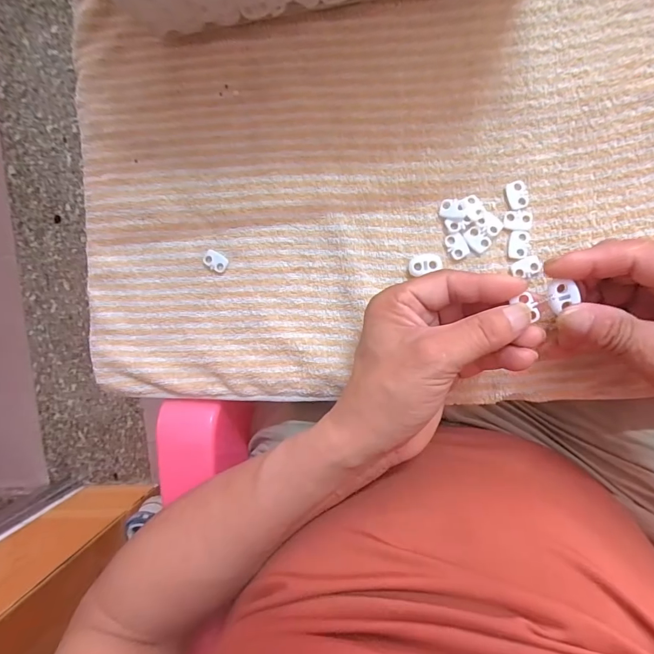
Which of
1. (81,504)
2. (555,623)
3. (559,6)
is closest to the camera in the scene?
(555,623)

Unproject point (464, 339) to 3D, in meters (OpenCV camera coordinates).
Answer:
(0.072, 0.007, 0.209)

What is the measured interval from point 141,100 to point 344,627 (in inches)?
14.51

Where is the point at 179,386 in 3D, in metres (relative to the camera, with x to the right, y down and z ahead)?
(-0.113, 0.046, 0.309)

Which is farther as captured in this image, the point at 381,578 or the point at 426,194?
the point at 426,194

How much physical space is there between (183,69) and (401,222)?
193 mm

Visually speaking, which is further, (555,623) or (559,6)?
(559,6)

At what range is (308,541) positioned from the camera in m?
0.254

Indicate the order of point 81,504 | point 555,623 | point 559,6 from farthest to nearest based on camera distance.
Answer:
point 81,504 > point 559,6 > point 555,623

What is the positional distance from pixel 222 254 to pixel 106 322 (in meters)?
0.108

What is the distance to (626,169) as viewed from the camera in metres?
0.260

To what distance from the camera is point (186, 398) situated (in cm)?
31.2

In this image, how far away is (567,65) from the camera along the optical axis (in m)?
0.261

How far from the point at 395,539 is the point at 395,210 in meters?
0.213

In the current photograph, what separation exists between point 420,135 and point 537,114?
77mm

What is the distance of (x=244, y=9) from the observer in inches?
10.36

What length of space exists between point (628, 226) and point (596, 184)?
3.5 centimetres

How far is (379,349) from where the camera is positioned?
0.738 ft

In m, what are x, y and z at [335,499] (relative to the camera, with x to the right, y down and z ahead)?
(0.006, 0.109, 0.253)

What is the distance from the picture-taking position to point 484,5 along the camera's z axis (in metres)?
0.266

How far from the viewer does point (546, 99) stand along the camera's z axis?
26.4 centimetres

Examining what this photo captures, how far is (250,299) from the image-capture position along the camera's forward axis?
300 mm
